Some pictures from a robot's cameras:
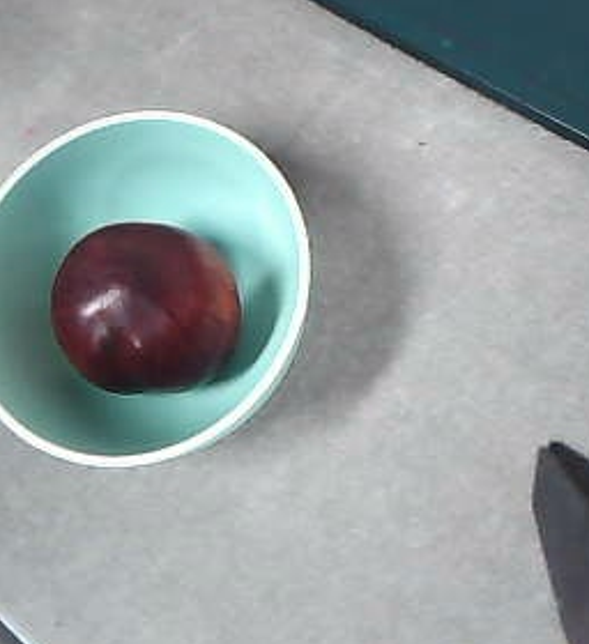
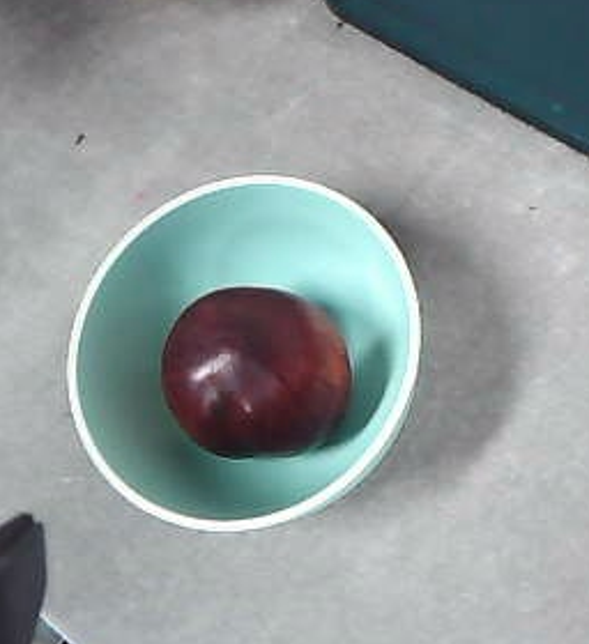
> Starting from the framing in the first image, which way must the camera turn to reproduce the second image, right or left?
left
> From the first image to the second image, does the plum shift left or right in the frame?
right
